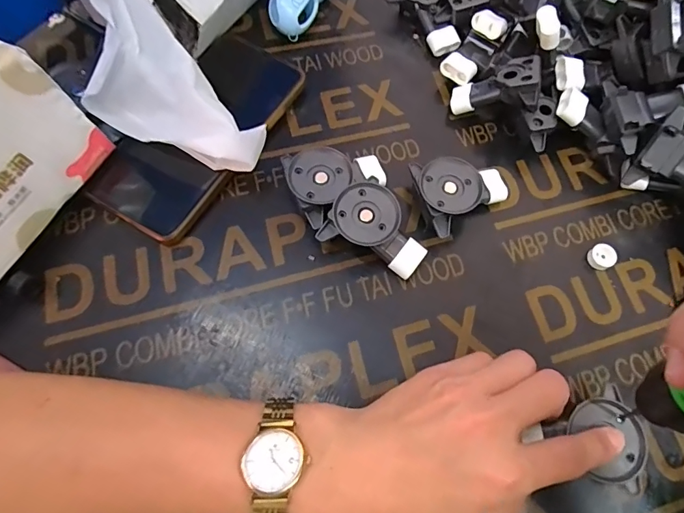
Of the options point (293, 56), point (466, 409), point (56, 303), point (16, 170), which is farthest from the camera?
point (293, 56)

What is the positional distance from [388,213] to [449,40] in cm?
17.9

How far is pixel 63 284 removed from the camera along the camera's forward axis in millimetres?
291

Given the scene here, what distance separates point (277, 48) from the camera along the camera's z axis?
14.19 inches

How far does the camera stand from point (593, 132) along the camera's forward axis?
30.6cm

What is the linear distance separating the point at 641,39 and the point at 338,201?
0.800ft

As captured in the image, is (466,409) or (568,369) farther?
(568,369)

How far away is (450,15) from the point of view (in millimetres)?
350

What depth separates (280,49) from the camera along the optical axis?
36.2cm

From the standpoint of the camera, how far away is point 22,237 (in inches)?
11.00

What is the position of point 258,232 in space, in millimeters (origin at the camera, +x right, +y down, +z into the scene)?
(-56, -17, 303)

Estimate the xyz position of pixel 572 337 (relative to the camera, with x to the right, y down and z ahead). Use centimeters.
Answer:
(15.2, 5.4, 27.1)

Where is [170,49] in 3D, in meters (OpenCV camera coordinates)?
(-0.106, -0.130, 0.284)

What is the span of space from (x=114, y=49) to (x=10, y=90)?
0.070 meters

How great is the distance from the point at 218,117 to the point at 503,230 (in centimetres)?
20.6

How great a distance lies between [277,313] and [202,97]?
14.4cm

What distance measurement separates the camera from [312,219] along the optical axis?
28.7 cm

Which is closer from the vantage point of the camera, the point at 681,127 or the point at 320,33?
the point at 681,127

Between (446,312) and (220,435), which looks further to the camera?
(446,312)

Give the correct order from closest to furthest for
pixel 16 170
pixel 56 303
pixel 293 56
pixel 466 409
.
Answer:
pixel 466 409 → pixel 16 170 → pixel 56 303 → pixel 293 56

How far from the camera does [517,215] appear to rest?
30.5 cm

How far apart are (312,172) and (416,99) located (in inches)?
4.78

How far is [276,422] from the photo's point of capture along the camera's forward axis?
8.37 inches
